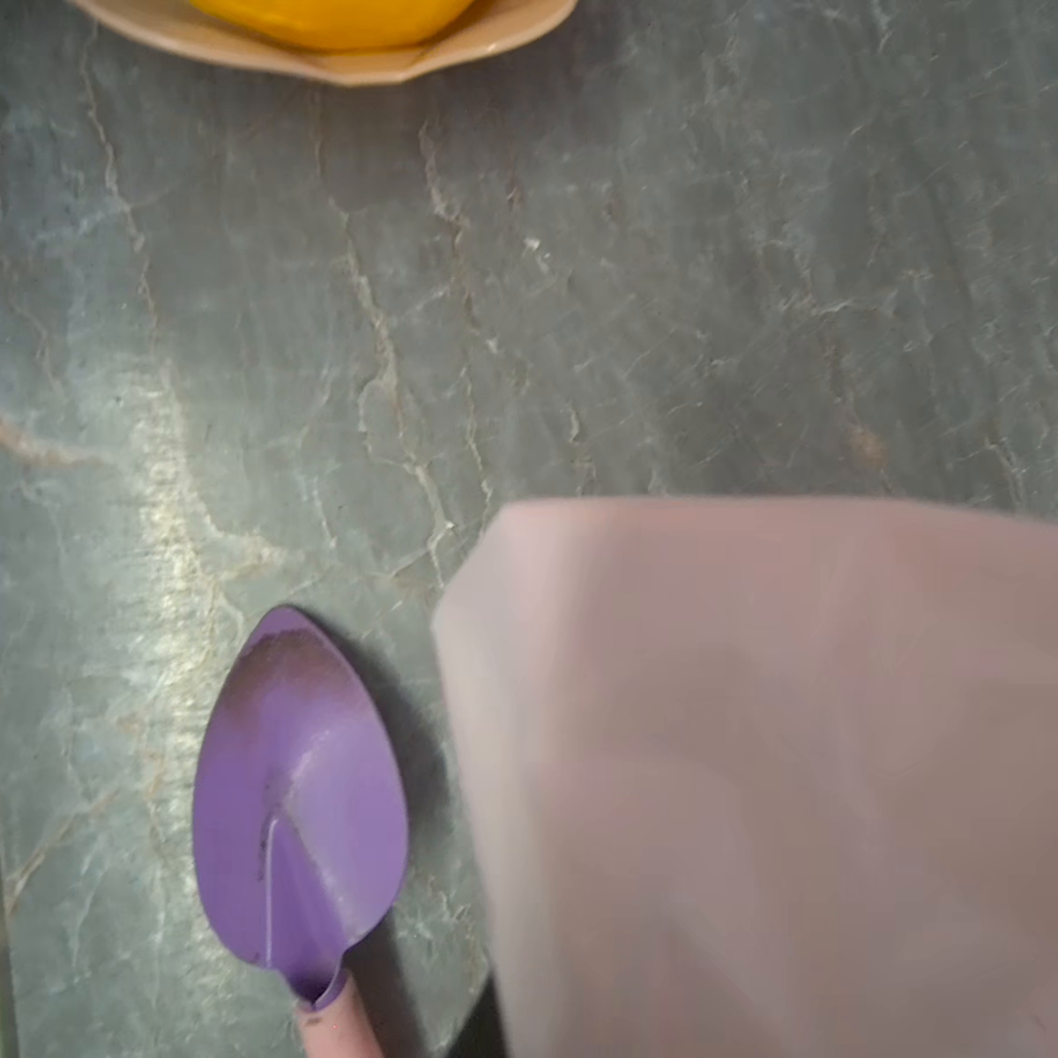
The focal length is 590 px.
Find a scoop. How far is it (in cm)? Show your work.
Location: (296, 805)
Edges: (192, 807), (406, 807)
Size in pixels = 406 - 192 = 214 px
Physical size ~ 7.0 cm
Distance = focal length * physical size / size in pixels = 590 * 7.0 / 214 = 19.3 cm
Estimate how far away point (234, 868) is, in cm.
18.7
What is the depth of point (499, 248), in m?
0.238
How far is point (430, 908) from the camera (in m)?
0.216
